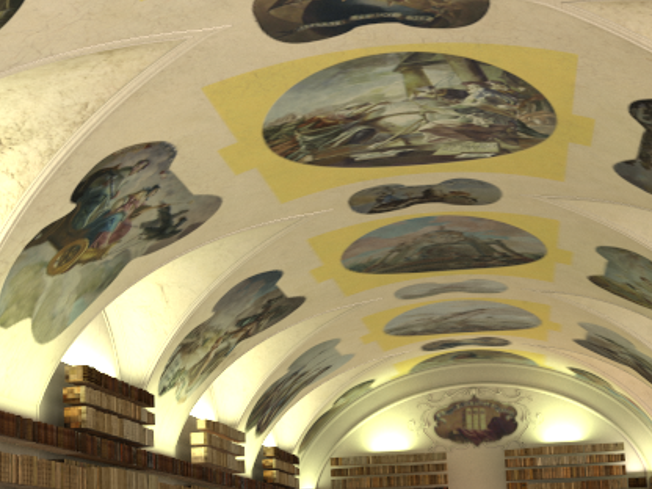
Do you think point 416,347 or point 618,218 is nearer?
point 618,218

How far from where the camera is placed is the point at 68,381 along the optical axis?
20166 mm

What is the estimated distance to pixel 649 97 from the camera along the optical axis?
15.9 m

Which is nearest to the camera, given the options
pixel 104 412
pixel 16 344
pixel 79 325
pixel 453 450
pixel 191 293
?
pixel 16 344

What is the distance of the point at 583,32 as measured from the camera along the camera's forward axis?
14676 millimetres

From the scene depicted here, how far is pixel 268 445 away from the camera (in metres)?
38.1

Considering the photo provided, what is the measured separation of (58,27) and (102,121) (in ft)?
7.92

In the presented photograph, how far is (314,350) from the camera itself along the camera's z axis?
32.1m

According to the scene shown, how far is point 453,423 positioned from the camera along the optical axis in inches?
1604

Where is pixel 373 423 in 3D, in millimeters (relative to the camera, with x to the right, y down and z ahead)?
(1421, 5338, 41068)

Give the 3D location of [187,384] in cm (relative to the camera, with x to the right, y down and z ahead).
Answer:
(-264, 268, 2641)

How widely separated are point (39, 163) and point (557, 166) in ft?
25.1

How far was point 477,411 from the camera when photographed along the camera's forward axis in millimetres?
40712

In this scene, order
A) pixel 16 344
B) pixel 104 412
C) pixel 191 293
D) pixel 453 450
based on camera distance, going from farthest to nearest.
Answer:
pixel 453 450, pixel 191 293, pixel 104 412, pixel 16 344

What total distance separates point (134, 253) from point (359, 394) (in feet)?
72.2

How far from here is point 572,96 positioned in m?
16.7

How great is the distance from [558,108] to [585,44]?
2345mm

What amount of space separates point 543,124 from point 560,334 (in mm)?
16739

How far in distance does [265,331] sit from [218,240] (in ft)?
19.6

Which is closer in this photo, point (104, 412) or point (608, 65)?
point (608, 65)

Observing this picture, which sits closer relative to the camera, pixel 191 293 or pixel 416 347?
pixel 191 293

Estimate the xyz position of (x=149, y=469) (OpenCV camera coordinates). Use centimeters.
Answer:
(-301, 384, 2356)

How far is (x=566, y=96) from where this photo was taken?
661 inches
